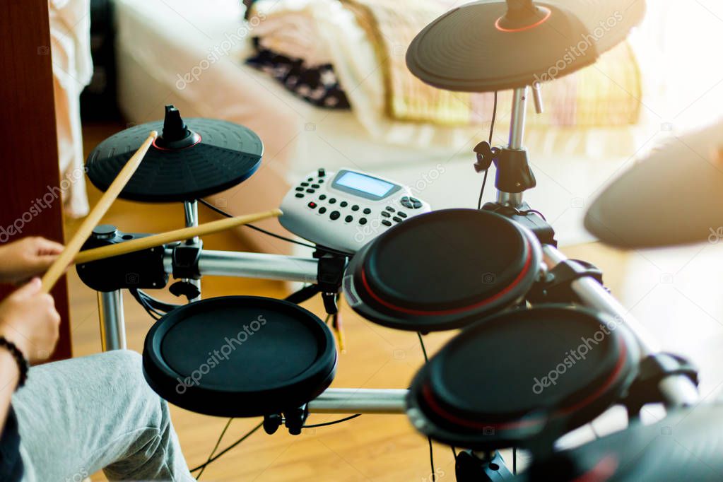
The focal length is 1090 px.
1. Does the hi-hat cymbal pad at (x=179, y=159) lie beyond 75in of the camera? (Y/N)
N
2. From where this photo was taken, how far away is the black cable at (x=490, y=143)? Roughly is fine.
162cm
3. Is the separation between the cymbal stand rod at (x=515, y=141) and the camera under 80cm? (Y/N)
N
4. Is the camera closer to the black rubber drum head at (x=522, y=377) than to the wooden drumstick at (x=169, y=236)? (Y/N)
Y
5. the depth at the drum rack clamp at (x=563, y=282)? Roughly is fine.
127cm
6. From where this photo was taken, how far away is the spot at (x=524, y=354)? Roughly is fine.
106cm
